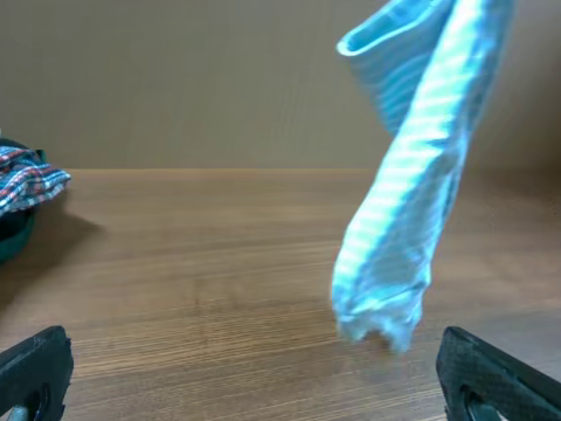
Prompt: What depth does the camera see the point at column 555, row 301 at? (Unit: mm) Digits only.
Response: 441

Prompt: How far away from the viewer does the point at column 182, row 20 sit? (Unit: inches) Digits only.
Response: 19.8

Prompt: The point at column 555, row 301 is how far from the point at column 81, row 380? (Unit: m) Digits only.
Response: 0.486

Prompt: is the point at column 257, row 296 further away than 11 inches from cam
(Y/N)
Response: Y

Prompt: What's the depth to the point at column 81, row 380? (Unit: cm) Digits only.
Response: 26.4

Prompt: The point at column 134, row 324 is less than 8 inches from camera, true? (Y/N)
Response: N

